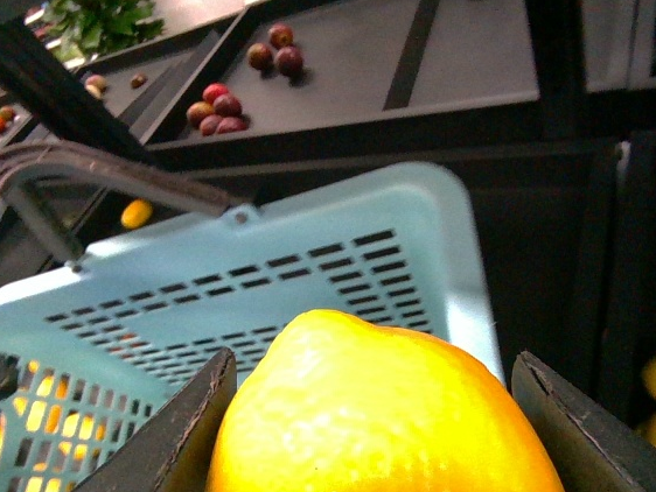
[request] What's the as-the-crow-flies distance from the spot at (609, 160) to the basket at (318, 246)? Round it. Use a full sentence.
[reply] The straight-line distance between the spot at (609, 160) and the basket at (318, 246) is 50cm.
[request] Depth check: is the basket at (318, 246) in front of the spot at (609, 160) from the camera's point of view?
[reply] Yep.
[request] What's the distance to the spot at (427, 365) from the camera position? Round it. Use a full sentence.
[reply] Seen from the camera, the spot at (427, 365) lies at a depth of 8cm.
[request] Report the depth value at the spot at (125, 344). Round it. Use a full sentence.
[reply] The spot at (125, 344) sits 41cm from the camera.
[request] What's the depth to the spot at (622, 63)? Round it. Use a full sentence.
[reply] The spot at (622, 63) appears at a camera distance of 69cm.
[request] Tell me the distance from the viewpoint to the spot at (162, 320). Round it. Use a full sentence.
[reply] Along the camera's viewing axis, the spot at (162, 320) is 37cm out.
